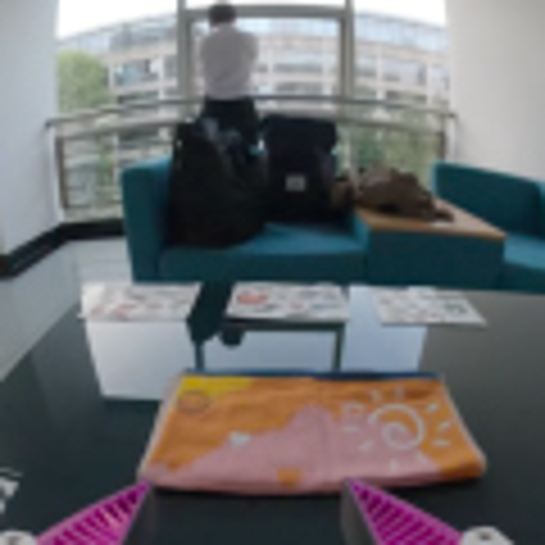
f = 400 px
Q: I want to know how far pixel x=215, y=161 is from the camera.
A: Approximately 1.08 meters.
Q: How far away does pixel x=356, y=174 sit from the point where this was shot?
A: Approximately 1.36 meters.
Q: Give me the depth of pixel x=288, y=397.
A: Approximately 0.45 meters.
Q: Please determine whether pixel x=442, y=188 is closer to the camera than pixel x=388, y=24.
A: Yes.
